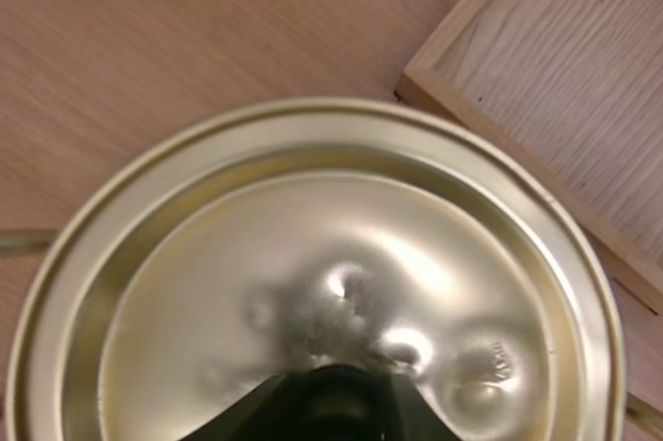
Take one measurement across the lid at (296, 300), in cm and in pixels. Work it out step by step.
True size ≈ 15.4 cm
Endpoints: (30, 294), (614, 309)
Apparent size = √((614 - 30)² + (309 - 294)²) = 584 px
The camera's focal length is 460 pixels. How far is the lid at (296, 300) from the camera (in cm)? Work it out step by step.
Depth = focal length × true size / apparent size = 460 × 15.4 / 584 = 12.1 cm
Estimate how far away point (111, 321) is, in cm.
12.3
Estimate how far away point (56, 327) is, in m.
0.115
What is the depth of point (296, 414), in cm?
11.2
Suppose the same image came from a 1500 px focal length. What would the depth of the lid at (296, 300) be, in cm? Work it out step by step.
Depth = focal length × true size / apparent size = 1500 × 15.4 / 584 = 39.6 cm
